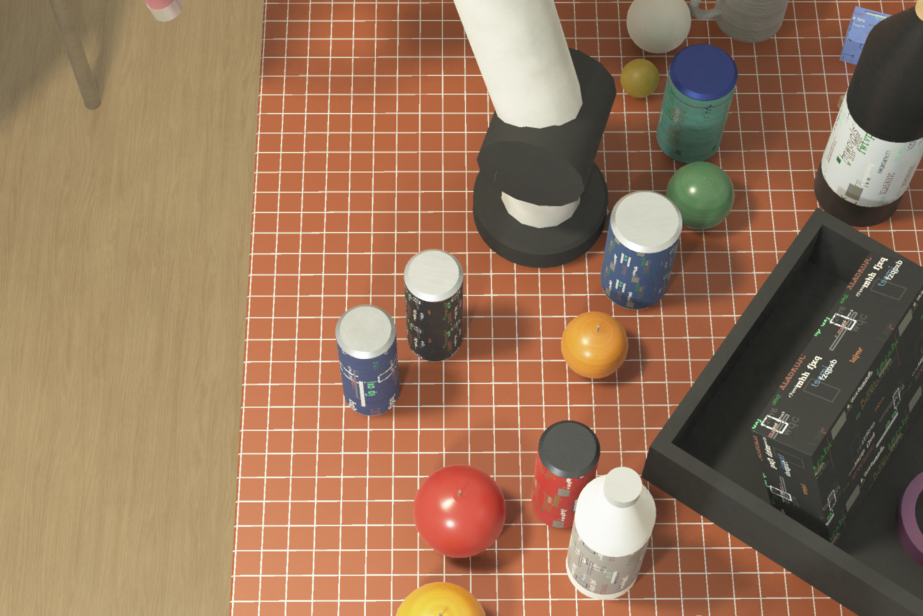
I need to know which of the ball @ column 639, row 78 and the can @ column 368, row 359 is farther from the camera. The ball
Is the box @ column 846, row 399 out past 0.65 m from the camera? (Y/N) Y
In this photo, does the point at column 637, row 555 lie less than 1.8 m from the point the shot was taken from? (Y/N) Y
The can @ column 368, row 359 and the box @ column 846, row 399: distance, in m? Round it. 0.4 m
